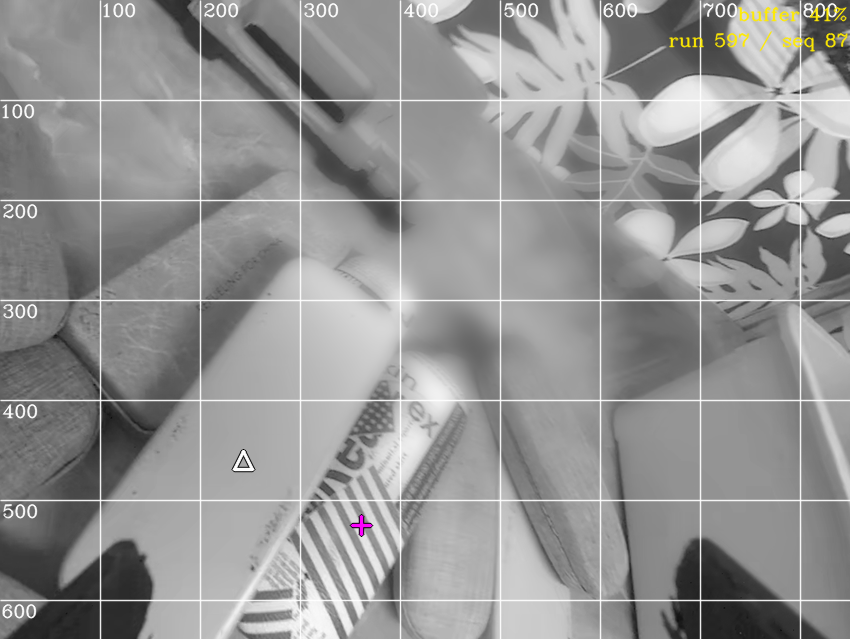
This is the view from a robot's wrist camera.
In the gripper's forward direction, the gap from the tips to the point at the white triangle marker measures 11 cm.
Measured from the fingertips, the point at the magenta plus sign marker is 18 cm away.
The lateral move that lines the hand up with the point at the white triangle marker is 7 cm left.
